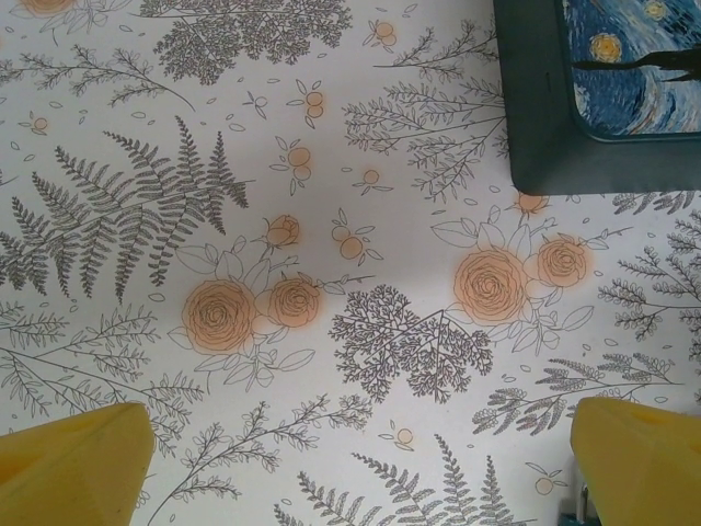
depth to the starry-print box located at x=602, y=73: 0.168 m
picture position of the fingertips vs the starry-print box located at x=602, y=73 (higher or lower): lower
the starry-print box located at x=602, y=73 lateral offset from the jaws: 0.097 m right
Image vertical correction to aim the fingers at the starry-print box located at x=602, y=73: up
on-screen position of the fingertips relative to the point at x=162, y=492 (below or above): above
